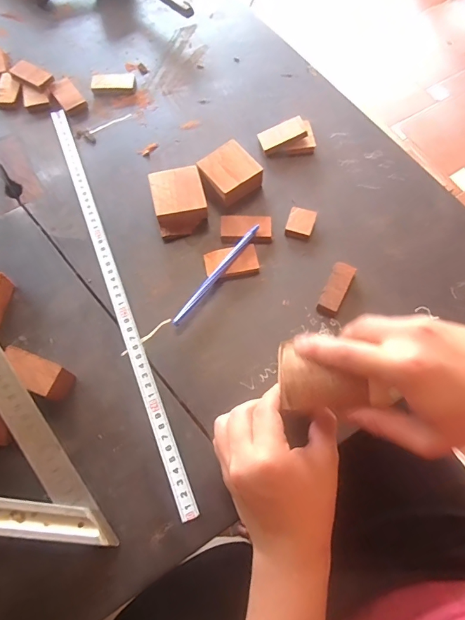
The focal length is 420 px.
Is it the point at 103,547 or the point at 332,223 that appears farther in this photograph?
the point at 332,223

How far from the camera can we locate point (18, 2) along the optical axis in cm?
61.5

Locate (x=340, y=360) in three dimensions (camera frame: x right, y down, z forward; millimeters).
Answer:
(75, 35, 289)

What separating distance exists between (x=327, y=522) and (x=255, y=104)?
18.78 inches

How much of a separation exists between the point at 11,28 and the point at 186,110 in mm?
309

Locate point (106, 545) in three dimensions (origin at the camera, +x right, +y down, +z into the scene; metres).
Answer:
(-0.100, 0.187, 0.338)

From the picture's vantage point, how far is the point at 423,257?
436mm

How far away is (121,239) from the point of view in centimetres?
45.4

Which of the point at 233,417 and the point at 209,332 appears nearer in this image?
the point at 233,417

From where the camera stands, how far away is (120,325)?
1.363 ft

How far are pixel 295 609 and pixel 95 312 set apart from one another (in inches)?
11.91

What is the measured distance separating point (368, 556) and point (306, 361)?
0.253m

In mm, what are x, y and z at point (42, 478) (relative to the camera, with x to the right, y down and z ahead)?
(-153, 136, 343)

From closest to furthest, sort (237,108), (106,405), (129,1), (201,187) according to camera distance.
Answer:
(106,405), (201,187), (237,108), (129,1)

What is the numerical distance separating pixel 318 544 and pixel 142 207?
0.367 metres

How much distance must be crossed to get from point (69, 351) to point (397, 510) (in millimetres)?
372

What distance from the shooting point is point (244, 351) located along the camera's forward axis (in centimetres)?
40.5

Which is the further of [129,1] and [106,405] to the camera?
[129,1]

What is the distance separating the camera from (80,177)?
48.6 centimetres

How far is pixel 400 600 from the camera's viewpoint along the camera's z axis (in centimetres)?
39.7

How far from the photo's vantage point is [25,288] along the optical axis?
43.5 centimetres

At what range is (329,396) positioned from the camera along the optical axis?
0.303 m

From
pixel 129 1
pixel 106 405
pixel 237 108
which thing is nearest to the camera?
pixel 106 405
